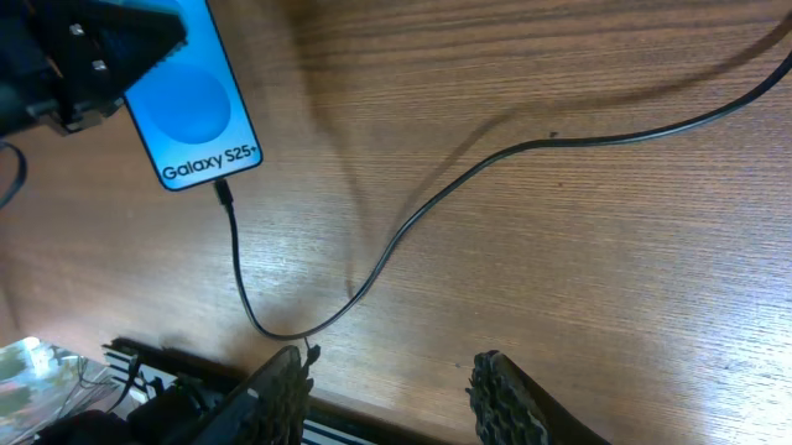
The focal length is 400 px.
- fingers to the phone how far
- I estimate 0.269 m.
